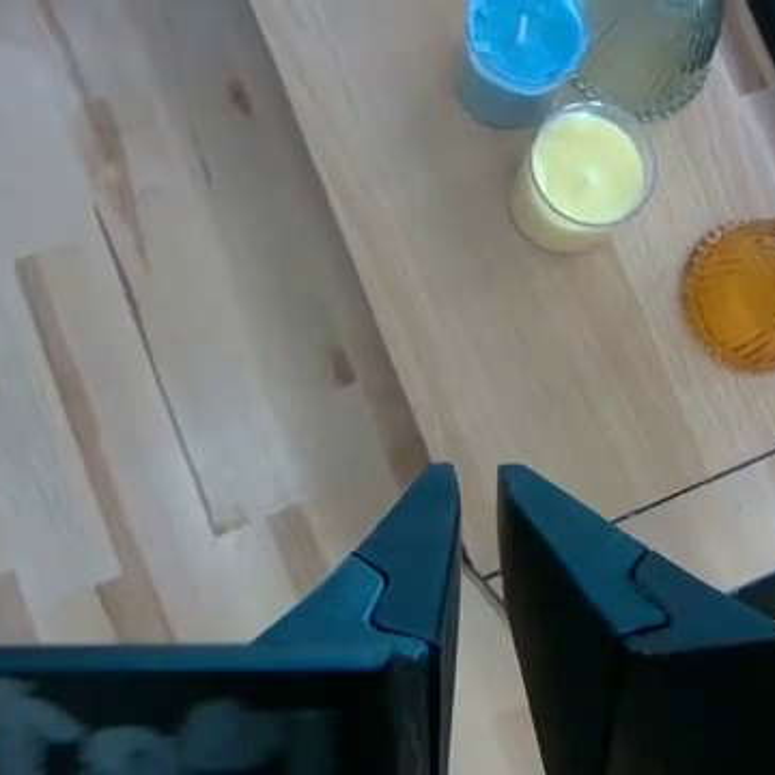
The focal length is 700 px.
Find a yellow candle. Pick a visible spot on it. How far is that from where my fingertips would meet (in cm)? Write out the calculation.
Where the fingertips would meet: pixel (492, 500), depth ≈ 10.9 cm
Yellow candle: pixel (584, 184), depth ≈ 27.3 cm
Ahead = object depth - fingertip depth = 27.3 - 10.9 = 16.4 cm
Right of the fingertips ≈ 5.2 cm
Down from the fingertips ≈ -9.6 cm
Straight-line distance = √(ahead² + right² + down²) = √(16.4² + 5.2² + (-9.6)²) = 19.7 cm
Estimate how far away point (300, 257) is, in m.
0.34
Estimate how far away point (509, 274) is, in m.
0.30
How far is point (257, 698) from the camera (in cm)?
3.4
